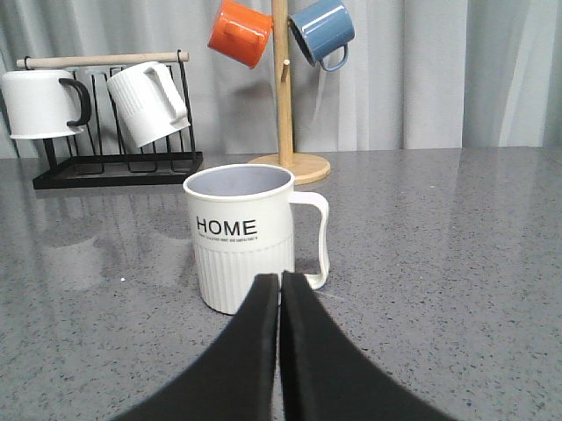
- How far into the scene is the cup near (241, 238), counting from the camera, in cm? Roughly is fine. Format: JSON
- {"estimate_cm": 30}
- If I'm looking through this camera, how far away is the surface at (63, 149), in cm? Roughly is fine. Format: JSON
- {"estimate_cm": 77}
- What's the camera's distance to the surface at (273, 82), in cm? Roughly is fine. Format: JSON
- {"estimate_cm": 73}
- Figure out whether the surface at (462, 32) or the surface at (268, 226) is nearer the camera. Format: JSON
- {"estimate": "surface at (268, 226)"}
